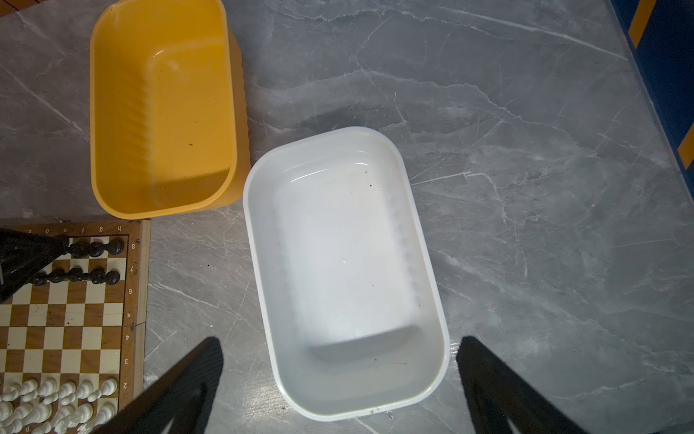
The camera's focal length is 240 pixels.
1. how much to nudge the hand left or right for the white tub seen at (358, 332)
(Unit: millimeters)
Right by 25 mm
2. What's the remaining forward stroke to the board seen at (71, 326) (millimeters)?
Approximately 148 mm
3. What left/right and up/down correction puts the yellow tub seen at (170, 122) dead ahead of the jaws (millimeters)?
Left by 226 mm / up by 36 mm
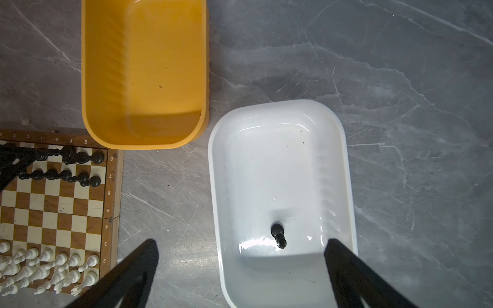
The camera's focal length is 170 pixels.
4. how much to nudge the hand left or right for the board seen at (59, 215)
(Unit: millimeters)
Left by 290 mm
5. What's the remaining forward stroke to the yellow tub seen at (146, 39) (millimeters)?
Approximately 269 mm
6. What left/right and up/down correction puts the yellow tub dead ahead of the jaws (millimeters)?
Left by 150 mm / up by 110 mm
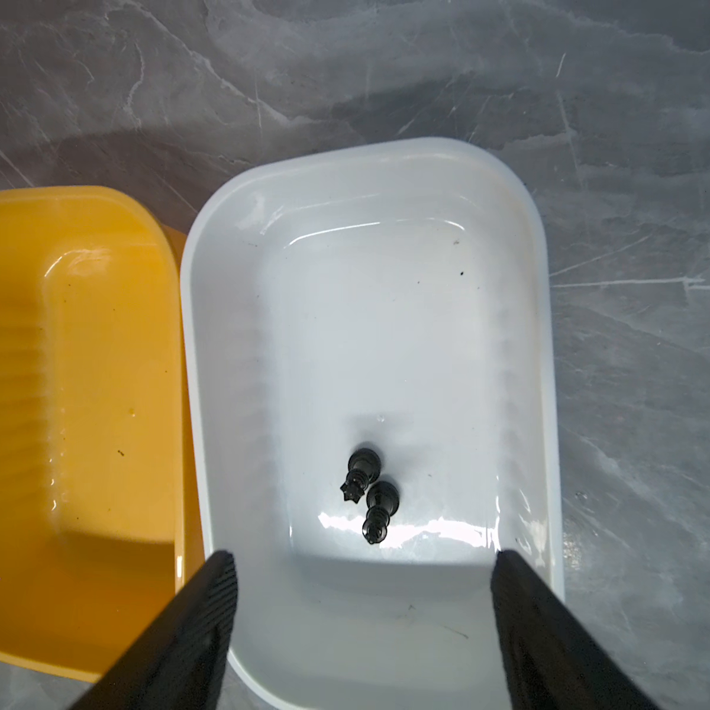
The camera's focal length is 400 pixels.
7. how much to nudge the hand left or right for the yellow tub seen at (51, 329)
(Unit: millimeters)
Left by 215 mm
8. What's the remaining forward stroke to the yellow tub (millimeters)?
Approximately 195 mm
